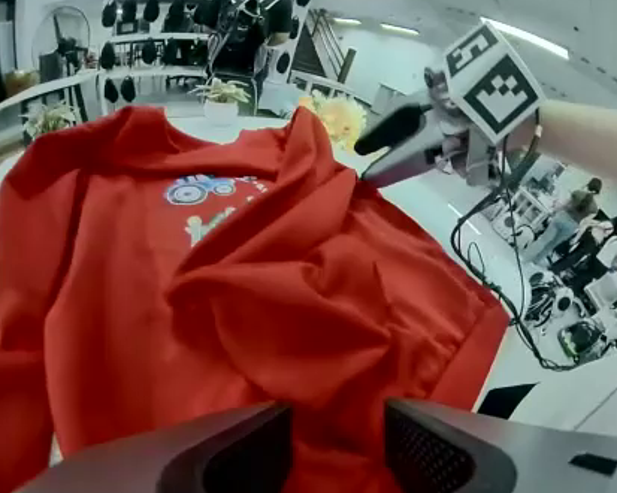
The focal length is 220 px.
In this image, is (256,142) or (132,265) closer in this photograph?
(132,265)

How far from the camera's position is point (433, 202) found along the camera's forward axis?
411 millimetres

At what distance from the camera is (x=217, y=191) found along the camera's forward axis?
23.8 centimetres

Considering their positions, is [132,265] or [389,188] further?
[389,188]

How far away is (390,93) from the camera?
4.814 meters

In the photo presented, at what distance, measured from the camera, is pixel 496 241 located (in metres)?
2.502

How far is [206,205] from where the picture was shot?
216 mm

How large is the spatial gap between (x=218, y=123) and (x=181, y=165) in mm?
194

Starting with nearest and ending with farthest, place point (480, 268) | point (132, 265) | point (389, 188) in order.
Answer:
1. point (132, 265)
2. point (480, 268)
3. point (389, 188)

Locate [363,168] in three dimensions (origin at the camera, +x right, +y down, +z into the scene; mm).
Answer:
(101, -152, 420)

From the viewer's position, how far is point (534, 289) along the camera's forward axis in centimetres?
132.3

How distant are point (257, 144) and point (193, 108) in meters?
2.876

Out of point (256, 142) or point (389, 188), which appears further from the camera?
point (389, 188)

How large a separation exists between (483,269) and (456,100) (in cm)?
24.9

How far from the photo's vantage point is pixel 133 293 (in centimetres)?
13.0

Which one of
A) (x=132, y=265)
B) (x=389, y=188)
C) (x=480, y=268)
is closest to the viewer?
(x=132, y=265)

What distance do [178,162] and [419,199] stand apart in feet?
1.253

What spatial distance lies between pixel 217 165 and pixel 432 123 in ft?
0.766

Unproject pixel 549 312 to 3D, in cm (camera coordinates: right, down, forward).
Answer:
(211.8, 49.5, 127.4)

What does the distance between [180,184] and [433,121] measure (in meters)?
0.263

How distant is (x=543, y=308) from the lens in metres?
1.267

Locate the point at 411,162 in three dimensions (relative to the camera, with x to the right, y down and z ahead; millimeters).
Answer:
(101, -89, 212)

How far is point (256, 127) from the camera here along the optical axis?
43.0 cm
